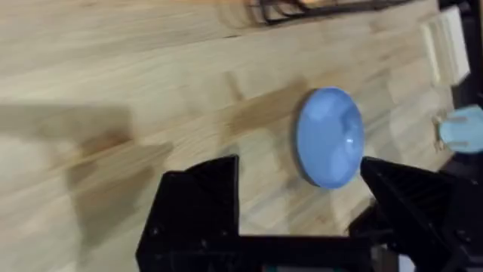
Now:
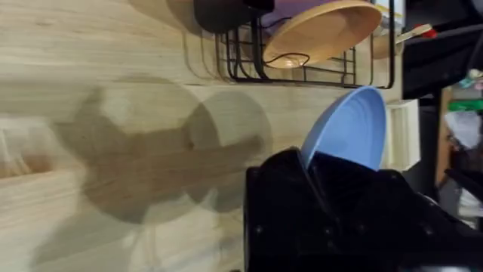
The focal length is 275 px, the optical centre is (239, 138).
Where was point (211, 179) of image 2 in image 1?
[266, 126]
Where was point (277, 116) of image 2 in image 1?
[314, 54]
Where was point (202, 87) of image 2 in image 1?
[239, 37]
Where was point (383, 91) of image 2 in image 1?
[416, 7]
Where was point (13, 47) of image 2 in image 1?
[71, 32]
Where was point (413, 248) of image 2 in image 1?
on the gripper
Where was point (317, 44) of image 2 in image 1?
out of view
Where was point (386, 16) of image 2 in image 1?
out of view
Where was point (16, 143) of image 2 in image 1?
[97, 120]
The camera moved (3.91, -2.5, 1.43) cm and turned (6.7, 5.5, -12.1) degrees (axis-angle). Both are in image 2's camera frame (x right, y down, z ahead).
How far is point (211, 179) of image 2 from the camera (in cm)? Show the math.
Same point in image 1: (266, 126)
Lens distortion: small
Without the rotation = (266, 126) rotated by (-6.7, -5.5, 12.1) degrees = (238, 161)
Shift in x = 238 - 211 = 27 px
Pixels from centre = 238 - 239 = -1 px
Depth = (focal length * move right - pixels from centre * move ahead) / shift = (275 * 3.91 - (-1) * 1.43) / 27 = (1075.25 - (-1.43)) / 27 = 1076.68 / 27 = 39.9 cm
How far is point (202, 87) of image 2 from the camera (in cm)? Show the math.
Same point in image 1: (239, 37)
Lens distortion: small
Without the rotation = (239, 37) rotated by (-6.7, -5.5, 12.1) degrees = (230, 71)
Shift in x = 230 - 202 = 28 px
Pixels from centre = 230 - 239 = -9 px
Depth = (focal length * move right - pixels from centre * move ahead) / shift = (275 * 3.91 - (-9) * 1.43) / 28 = (1075.25 - (-12.87)) / 28 = 1088.12 / 28 = 38.9 cm
